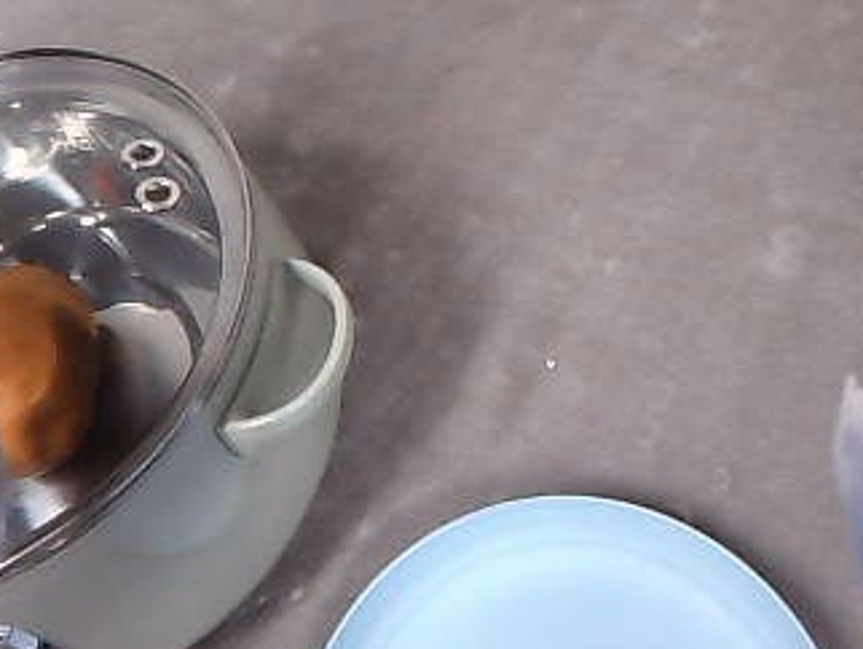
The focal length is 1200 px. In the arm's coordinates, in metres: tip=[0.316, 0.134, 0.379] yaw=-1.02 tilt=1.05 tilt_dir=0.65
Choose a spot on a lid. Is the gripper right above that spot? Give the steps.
Lid: pixel (116, 186)
Spot straight below the gripper: below the image
Offset right in the image ≈ -0.183 m
Offset up in the image ≈ 0.275 m
Image right, in the arm's axes = (cos(yaw), sin(yaw)) = (cos(-1.02), sin(-1.02)) = (0.523, -0.852)
Image up, in the arm's axes = (-sin(yaw), cos(yaw)) = (0.852, 0.523)
Move = offset right * image right + offset up * image up = -0.183 * (0.523, -0.852) + 0.275 * (0.852, 0.523) = (0.139, 0.300) m
Goal = tip + move = (0.316, 0.134) + (0.139, 0.300) = (0.455, 0.434) m
Length of the move = sqrt(0.139^2 + 0.300^2) = 0.331 m
Lined up (within 0.02 m)? 0.331 >= 0.02, so no
